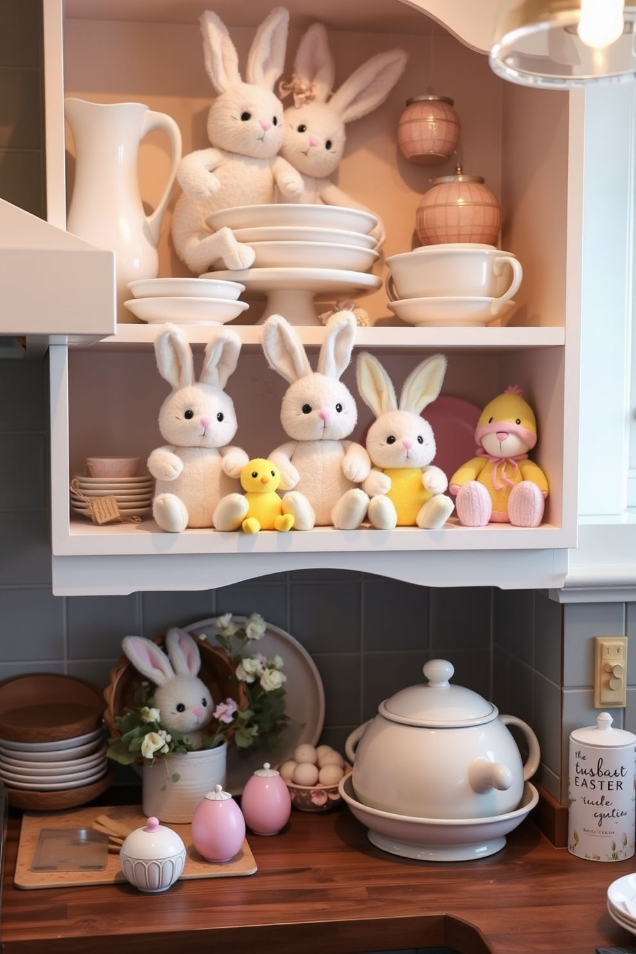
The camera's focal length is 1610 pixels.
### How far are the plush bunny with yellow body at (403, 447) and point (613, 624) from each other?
0.38 meters

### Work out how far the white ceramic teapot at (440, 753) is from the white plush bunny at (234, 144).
0.84 meters

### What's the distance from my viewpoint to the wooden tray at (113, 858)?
2.06 meters

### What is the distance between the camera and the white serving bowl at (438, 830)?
2.04 meters

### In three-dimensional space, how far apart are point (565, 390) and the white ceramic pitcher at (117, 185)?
0.63 meters

